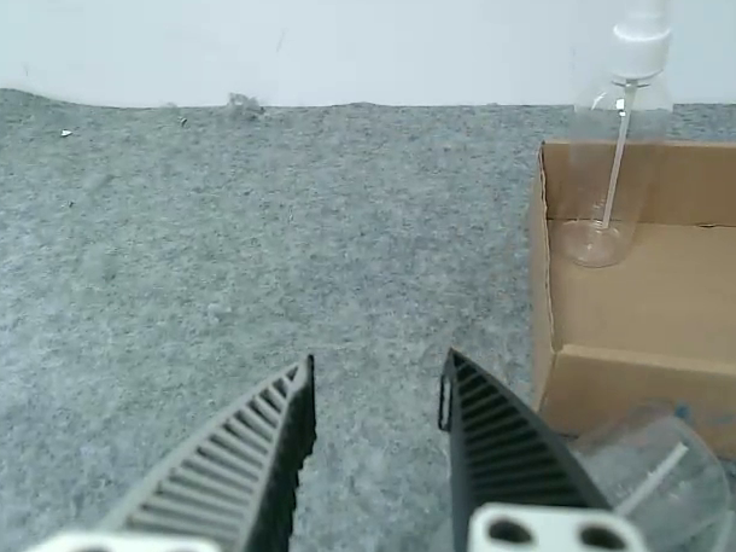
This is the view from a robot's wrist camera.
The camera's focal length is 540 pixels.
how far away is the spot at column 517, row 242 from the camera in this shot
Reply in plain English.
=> The depth at the spot at column 517, row 242 is 10.6 in.
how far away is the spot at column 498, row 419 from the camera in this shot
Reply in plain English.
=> The depth at the spot at column 498, row 419 is 4.0 in.
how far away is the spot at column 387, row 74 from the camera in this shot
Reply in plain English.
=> The depth at the spot at column 387, row 74 is 15.3 in.
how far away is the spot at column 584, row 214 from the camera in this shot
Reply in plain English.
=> The depth at the spot at column 584, row 214 is 10.4 in.
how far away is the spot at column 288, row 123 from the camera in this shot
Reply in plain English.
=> The depth at the spot at column 288, row 123 is 13.8 in.
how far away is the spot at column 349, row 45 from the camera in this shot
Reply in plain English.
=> The depth at the spot at column 349, row 45 is 15.7 in.
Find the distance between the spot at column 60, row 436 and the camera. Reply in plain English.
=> Measured from the camera, the spot at column 60, row 436 is 8.9 in away.
